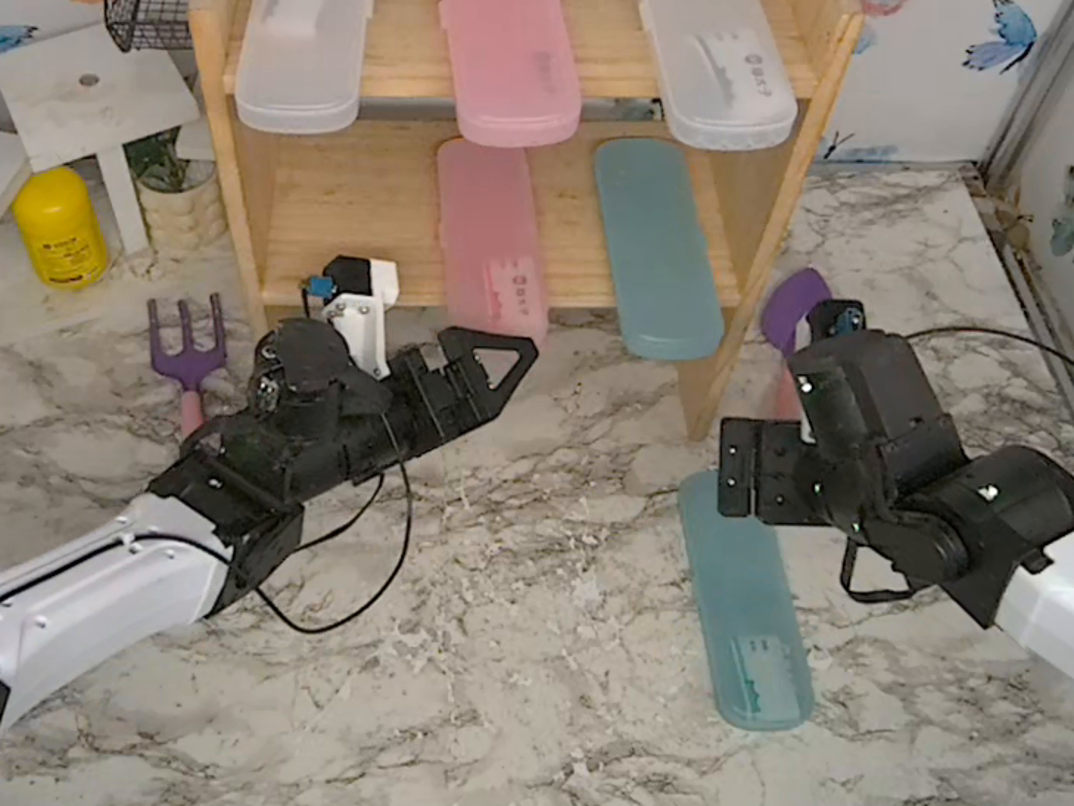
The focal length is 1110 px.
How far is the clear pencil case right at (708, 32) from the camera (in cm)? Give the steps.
Physical span ≈ 7.8 cm
Endpoints: (648, 47), (769, 18)
Span in pixels = √((769 - 648)² + (47 - 18)²) = 124 px
Distance = focal length · physical span / span in pixels = 1110 · 7.8 / 124 = 69.8 cm
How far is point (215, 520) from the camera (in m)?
0.627
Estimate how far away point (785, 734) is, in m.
0.853
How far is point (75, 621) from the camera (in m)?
0.517
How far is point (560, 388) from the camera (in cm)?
106.0
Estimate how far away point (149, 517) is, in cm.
60.9
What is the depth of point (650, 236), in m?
0.888
